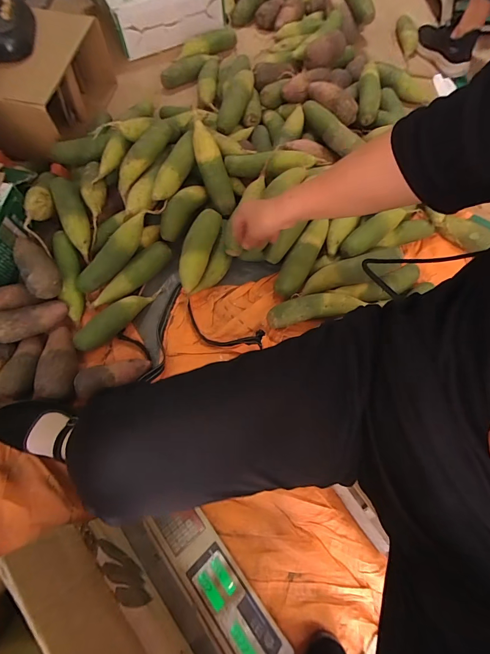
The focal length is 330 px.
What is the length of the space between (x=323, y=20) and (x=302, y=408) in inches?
52.36

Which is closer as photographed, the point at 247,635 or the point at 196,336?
the point at 247,635

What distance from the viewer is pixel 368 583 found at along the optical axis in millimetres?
570

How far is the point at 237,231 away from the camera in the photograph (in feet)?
1.874

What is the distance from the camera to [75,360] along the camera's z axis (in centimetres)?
69.2

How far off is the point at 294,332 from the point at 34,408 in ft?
1.756

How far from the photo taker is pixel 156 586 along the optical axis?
470mm

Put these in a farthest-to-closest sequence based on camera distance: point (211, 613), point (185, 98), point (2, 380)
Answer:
point (185, 98), point (2, 380), point (211, 613)

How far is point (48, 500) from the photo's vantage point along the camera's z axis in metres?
0.598

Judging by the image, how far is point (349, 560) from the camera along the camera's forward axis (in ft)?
1.897

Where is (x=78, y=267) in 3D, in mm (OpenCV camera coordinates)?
(-390, -139, 781)

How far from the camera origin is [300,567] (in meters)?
0.582

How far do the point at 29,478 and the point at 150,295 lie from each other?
0.431 meters

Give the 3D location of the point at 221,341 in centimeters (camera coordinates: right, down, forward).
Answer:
(-5.2, 3.2, 73.3)

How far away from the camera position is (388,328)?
1.095 feet

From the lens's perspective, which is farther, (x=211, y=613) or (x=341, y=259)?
(x=341, y=259)

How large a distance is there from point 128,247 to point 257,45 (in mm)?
876

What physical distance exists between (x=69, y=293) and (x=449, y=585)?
0.791 meters

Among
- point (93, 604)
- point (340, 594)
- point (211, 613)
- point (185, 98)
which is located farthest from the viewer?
point (185, 98)

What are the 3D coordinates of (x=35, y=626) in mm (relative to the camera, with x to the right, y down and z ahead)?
(-159, 227, 252)

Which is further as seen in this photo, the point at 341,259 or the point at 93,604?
the point at 341,259

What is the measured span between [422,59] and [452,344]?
1296mm

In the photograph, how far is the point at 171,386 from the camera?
0.307 m
